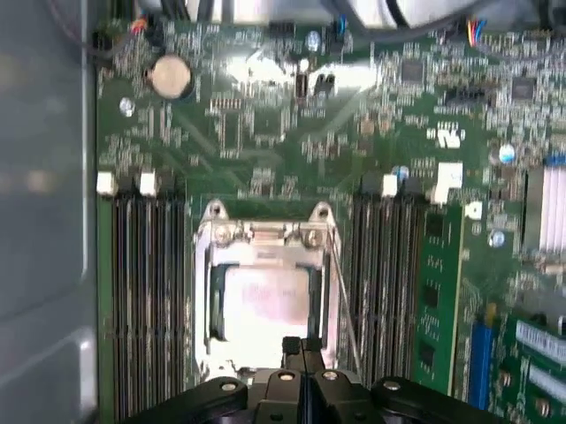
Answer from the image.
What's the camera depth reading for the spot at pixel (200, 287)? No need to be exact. That's 184 millimetres.
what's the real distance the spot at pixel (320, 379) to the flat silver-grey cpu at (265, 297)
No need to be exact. approx 71 millimetres
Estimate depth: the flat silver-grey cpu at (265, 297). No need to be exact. 178 millimetres from the camera.
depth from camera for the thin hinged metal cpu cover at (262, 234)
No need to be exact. The thin hinged metal cpu cover at (262, 234) sits about 178 millimetres away.
